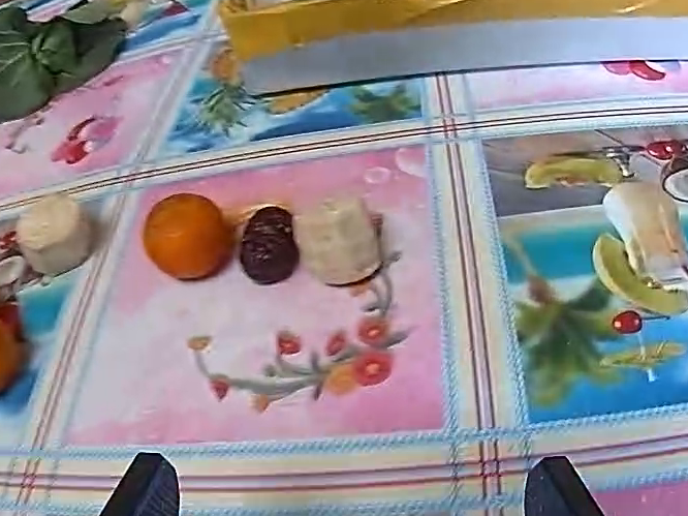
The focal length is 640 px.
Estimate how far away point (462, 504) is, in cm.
15.4
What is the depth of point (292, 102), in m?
0.30
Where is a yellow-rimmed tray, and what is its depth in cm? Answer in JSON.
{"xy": [514, 13], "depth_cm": 25.4}
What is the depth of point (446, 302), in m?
0.20
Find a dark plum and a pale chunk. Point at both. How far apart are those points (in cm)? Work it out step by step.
Dark plum: pixel (269, 243), depth ≈ 21.4 cm
Pale chunk: pixel (346, 243), depth ≈ 20.1 cm
Difference in the image plane ≈ 2.6 cm
Depth difference = 21.4 − 20.1 = 1.3 cm
Distance = √(difference in the image plane² + depth difference²) = √(2.6² + 1.3²) = 2.9 cm
